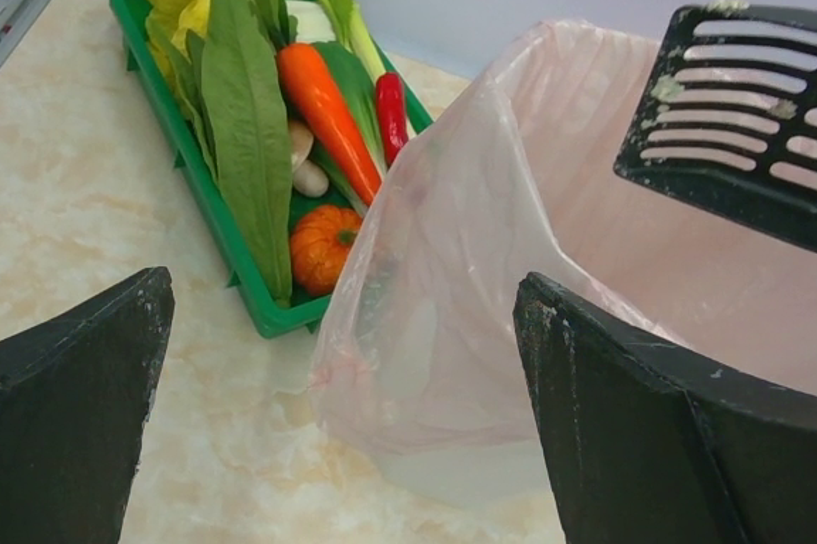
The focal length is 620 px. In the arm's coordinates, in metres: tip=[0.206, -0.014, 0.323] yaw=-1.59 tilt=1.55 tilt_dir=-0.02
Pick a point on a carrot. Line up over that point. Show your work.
Carrot: at (304, 74)
Spot straight below the gripper: (184, 539)
Offset right in the image ≈ 0.033 m
Offset up in the image ≈ 0.338 m
Image right, in the arm's axes = (cos(yaw), sin(yaw)) = (cos(-1.59), sin(-1.59)) = (-0.019, -1.000)
Image up, in the arm's axes = (-sin(yaw), cos(yaw)) = (1.000, -0.019)
Move = offset right × image right + offset up × image up = 0.033 × (-0.019, -1.000) + 0.338 × (1.000, -0.019) = (0.337, -0.039) m
New position = tip + move = (0.206, -0.014) + (0.337, -0.039) = (0.543, -0.053) m
Distance to move = √(0.337² + (-0.039)²) = 0.339 m
Lined up before the move (within 0.02 m)? 0.339 ≥ 0.02, so no
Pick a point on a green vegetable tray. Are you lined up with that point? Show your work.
Green vegetable tray: at (275, 320)
Spot straight below the gripper: (184, 539)
Offset right in the image ≈ 0.035 m
Offset up in the image ≈ 0.128 m
Image right, in the arm's axes = (cos(yaw), sin(yaw)) = (cos(-1.59), sin(-1.59)) = (-0.019, -1.000)
Image up, in the arm's axes = (-sin(yaw), cos(yaw)) = (1.000, -0.019)
Move = offset right × image right + offset up × image up = 0.035 × (-0.019, -1.000) + 0.128 × (1.000, -0.019) = (0.127, -0.037) m
New position = tip + move = (0.206, -0.014) + (0.127, -0.037) = (0.333, -0.051) m
Distance to move = √(0.127² + (-0.037)²) = 0.132 m
Lined up (within 0.02 m)? 0.132 ≥ 0.02, so no
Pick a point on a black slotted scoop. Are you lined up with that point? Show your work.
Black slotted scoop: at (776, 136)
Spot straight below the gripper: (184, 539)
Offset right in the image ≈ 0.203 m
Offset up in the image ≈ 0.117 m
Image right, in the arm's axes = (cos(yaw), sin(yaw)) = (cos(-1.59), sin(-1.59)) = (-0.019, -1.000)
Image up, in the arm's axes = (-sin(yaw), cos(yaw)) = (1.000, -0.019)
Move = offset right × image right + offset up × image up = 0.203 × (-0.019, -1.000) + 0.117 × (1.000, -0.019) = (0.113, -0.205) m
New position = tip + move = (0.206, -0.014) + (0.113, -0.205) = (0.319, -0.219) m
Distance to move = √(0.113² + (-0.205)²) = 0.234 m
Lined up (within 0.02 m)? 0.234 ≥ 0.02, so no
